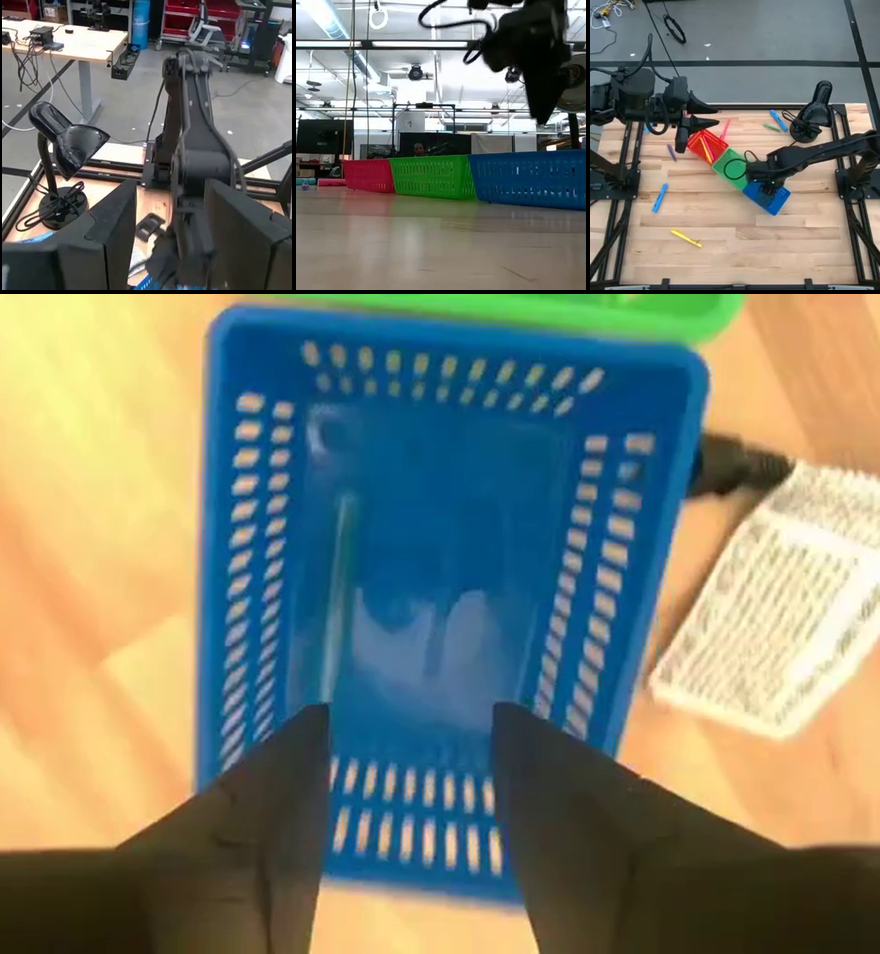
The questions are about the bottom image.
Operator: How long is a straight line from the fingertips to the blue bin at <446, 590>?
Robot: 10.3 centimeters
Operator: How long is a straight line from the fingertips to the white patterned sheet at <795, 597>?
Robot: 15.8 centimeters
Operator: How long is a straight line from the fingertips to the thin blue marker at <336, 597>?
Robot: 10.5 centimeters
